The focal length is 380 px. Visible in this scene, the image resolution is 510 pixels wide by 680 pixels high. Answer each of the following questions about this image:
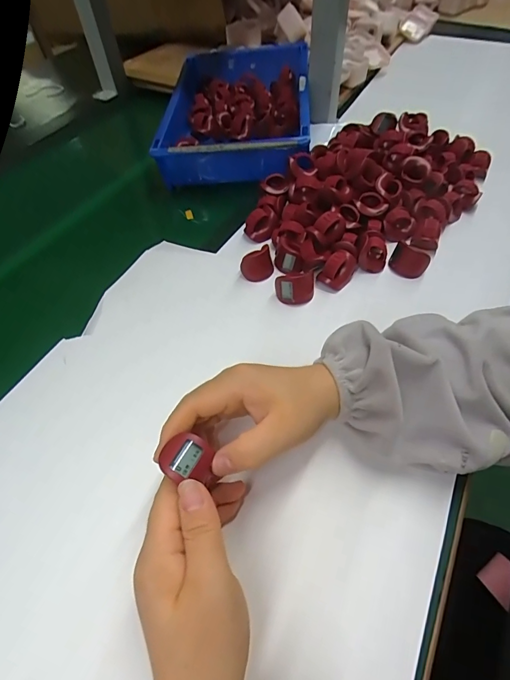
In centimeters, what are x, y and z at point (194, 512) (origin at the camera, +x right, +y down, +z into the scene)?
(-3.4, 9.7, 21.2)

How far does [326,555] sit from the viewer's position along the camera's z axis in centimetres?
26.2

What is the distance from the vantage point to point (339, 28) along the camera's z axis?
1.791 ft

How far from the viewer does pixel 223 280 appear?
16.54 inches

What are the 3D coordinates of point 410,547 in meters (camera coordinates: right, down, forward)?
(0.106, 0.142, 0.258)

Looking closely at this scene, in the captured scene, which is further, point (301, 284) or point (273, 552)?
point (301, 284)

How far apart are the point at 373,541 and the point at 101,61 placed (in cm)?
92.2

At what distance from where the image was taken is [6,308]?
1.333m

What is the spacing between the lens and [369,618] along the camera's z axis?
0.241m

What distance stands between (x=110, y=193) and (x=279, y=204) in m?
0.831

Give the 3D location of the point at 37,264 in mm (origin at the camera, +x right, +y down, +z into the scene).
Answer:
(-762, -266, 1326)

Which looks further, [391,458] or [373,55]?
[373,55]

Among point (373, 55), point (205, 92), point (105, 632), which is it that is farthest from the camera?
point (373, 55)

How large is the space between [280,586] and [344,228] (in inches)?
13.25

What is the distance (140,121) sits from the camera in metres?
0.843

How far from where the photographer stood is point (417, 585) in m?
0.248

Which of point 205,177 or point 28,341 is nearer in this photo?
point 205,177

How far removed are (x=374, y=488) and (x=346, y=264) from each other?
8.75 inches

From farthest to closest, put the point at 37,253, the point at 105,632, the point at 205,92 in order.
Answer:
the point at 37,253 → the point at 205,92 → the point at 105,632

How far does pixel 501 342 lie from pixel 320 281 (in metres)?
0.182

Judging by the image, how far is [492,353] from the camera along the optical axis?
0.273 meters

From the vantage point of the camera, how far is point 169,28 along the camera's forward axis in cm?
87.3

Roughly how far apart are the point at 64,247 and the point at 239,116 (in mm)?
937
